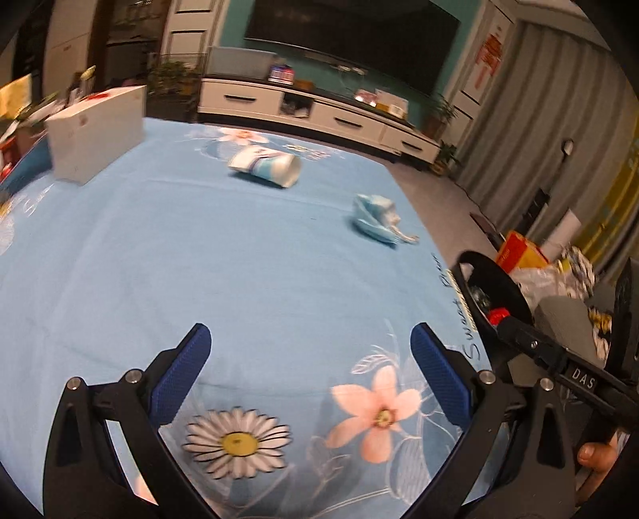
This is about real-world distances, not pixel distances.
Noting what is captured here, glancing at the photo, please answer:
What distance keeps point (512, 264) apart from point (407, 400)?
1268 mm

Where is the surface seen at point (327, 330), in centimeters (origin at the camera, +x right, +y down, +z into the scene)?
(1.7, 6.7, 21.6)

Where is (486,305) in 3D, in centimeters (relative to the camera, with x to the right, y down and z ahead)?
(35.8, 9.9, 39.4)

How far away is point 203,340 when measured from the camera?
101 mm

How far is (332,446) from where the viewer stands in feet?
0.47

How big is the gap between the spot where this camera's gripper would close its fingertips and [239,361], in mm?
84

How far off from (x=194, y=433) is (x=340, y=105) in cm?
193.4

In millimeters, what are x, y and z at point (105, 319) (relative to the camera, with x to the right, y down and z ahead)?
(-176, 54, 152)

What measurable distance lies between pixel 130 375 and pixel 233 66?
1961 millimetres

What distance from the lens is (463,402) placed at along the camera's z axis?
2.27 inches

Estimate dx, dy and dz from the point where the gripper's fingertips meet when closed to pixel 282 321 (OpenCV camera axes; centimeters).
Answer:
(-2.3, 2.2, 8.0)

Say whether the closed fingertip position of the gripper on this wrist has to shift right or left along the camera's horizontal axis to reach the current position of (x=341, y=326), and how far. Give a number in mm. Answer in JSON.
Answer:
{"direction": "right", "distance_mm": 31}

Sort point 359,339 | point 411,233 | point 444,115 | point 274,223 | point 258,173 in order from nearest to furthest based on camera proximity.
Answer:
1. point 359,339
2. point 274,223
3. point 258,173
4. point 411,233
5. point 444,115

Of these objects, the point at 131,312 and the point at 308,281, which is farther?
the point at 308,281

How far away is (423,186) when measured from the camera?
71.41 inches

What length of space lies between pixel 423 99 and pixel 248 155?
2.26 metres

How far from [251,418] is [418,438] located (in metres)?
0.14

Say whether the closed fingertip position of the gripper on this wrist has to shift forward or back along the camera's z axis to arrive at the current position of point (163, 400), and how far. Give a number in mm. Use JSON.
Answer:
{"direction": "back", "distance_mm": 69}

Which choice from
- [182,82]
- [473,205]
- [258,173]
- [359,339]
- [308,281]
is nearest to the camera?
[359,339]

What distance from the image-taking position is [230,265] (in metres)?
0.24

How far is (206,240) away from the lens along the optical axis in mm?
248

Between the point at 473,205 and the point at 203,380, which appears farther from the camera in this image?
the point at 473,205

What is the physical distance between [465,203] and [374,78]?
4.653ft

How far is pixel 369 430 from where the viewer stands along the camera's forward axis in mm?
158

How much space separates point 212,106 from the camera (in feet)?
4.74

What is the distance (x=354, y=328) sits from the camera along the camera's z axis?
0.23 meters

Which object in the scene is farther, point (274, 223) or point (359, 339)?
point (274, 223)
